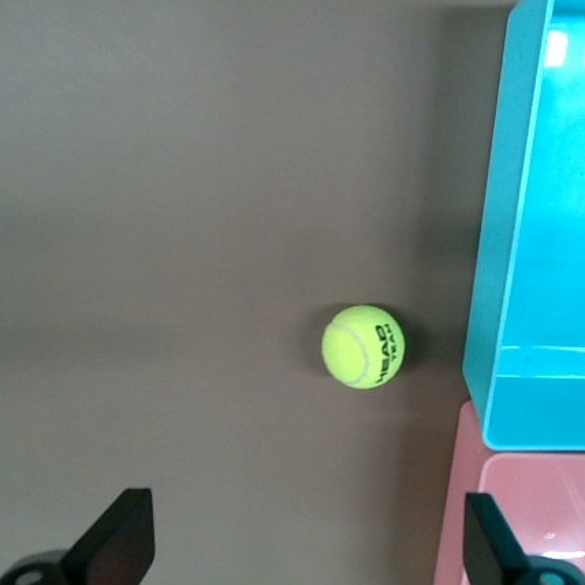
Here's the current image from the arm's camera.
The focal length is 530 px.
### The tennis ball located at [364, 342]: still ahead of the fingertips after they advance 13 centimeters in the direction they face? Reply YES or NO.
YES.

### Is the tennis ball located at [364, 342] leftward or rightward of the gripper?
right

